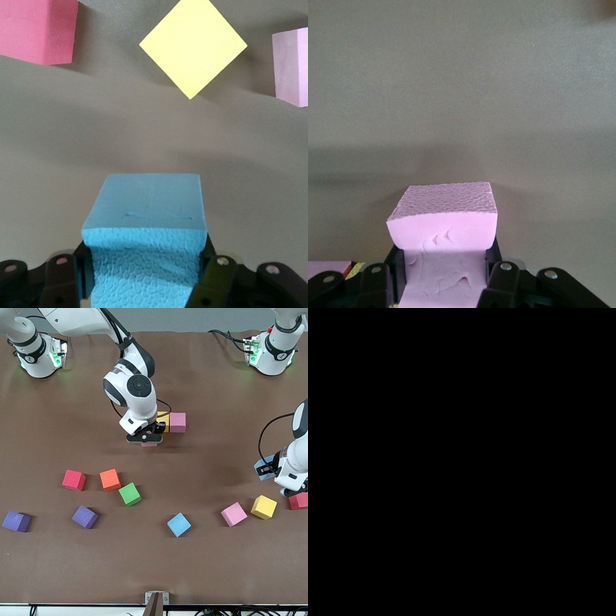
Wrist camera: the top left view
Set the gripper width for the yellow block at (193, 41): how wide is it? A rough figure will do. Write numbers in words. six centimetres
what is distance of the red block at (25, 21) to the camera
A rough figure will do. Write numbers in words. twenty-one centimetres
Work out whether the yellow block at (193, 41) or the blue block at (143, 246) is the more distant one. the yellow block
